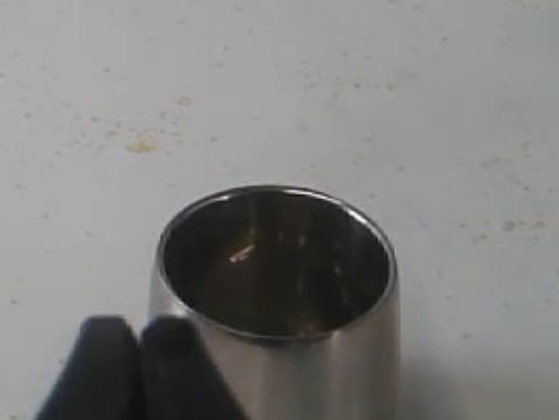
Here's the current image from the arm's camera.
Q1. Estimate how far from the lens pixel (273,193) is.
A1. 316 mm

Q2. What is the depth value of pixel (296,144)?
A2. 474 mm

Q3. Depth to pixel (372,117), please.
A3. 496 mm

Q4. What's farther from the viewpoint: pixel (138,235) or pixel (55,70)?
A4. Pixel (55,70)

